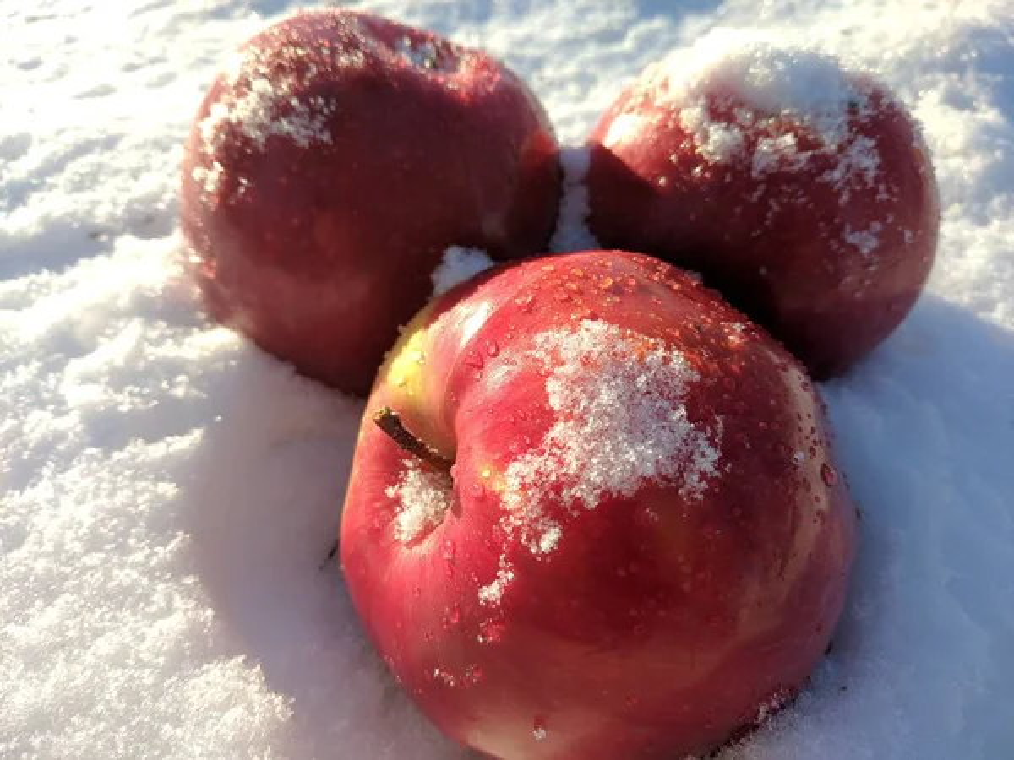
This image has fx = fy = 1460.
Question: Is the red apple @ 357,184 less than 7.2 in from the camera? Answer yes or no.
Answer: no

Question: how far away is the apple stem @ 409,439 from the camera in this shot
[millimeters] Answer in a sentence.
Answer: The camera sees the apple stem @ 409,439 at a depth of 250 mm.

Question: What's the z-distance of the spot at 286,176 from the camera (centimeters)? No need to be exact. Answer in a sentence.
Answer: From the lens, the spot at 286,176 is about 28 cm away.

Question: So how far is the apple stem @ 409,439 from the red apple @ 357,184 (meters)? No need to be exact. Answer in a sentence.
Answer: In the real scene, the apple stem @ 409,439 and the red apple @ 357,184 are separated by 0.05 m, point to point.

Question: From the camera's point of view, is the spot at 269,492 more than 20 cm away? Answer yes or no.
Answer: yes

